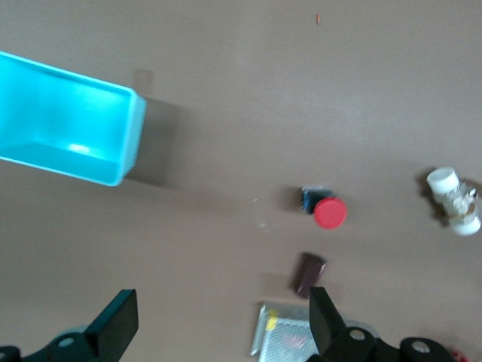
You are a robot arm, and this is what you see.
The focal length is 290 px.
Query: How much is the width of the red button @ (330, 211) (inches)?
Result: I'd put it at 1.6 inches.
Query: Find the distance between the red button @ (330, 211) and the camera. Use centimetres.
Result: It's about 35.8 centimetres away.
